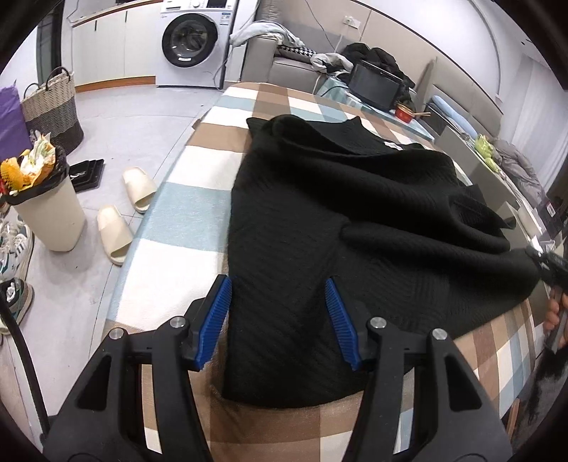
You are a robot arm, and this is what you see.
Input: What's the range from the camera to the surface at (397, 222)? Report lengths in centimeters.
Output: ~18.3 cm.
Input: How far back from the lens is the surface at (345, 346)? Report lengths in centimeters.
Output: ~7.2 cm.
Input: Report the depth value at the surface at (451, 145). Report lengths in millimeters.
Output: ~834 mm.
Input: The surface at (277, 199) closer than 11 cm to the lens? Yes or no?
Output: No.
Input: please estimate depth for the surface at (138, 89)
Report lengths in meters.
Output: ~1.638 m.
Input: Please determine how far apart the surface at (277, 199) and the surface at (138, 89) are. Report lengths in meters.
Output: ~2.500 m.
